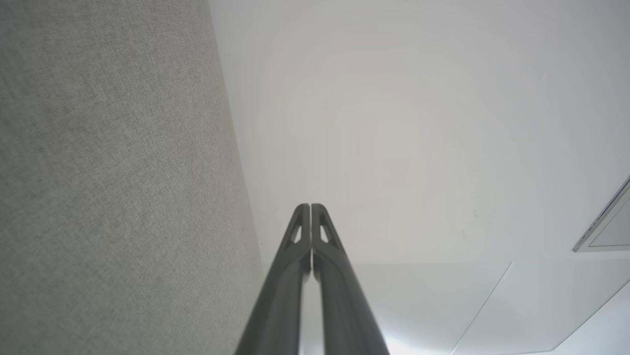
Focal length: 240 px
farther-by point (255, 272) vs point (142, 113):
287 mm.
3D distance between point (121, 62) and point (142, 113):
37 mm.
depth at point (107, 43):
156 mm.
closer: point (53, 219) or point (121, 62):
Point (53, 219).
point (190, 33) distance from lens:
257 mm.
